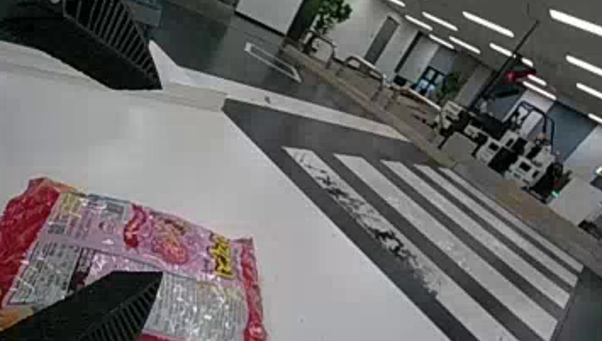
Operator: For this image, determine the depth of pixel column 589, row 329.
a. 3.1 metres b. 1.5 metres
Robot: a.
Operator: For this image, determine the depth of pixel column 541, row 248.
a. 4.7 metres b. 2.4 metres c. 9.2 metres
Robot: a.
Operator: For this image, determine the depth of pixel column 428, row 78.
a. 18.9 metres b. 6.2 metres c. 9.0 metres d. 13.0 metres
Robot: d.
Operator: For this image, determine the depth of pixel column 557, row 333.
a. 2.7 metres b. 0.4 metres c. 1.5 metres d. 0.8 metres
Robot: a.
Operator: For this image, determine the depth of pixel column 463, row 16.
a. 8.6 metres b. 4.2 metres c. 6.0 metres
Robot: a.
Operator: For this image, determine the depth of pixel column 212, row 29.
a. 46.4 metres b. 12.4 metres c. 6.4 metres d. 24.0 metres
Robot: c.
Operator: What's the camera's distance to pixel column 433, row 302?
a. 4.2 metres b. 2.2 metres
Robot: b.
